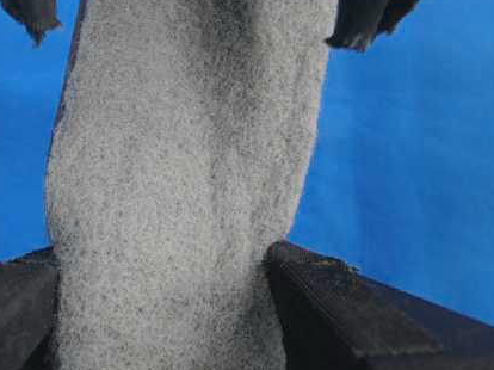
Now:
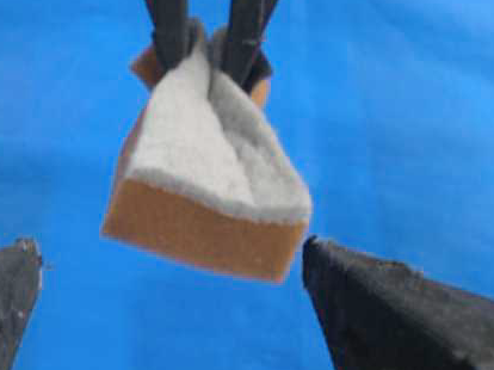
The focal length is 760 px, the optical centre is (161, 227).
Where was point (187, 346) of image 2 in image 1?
hidden
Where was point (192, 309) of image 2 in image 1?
hidden
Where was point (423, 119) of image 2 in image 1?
[493, 43]
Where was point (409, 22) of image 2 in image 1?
out of view
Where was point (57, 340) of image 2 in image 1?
hidden
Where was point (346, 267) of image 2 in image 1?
on the gripper
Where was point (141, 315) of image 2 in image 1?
hidden
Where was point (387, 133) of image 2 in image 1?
[446, 63]
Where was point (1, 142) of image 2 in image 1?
out of view
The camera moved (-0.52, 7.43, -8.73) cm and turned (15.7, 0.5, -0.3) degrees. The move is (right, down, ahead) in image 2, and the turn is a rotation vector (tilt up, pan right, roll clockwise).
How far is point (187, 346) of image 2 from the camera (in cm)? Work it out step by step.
In image 1: hidden, so can't triangulate
Depth by eye ≈ 35.3 cm
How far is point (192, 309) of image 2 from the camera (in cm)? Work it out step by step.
In image 1: hidden, so can't triangulate
Depth by eye ≈ 36.3 cm
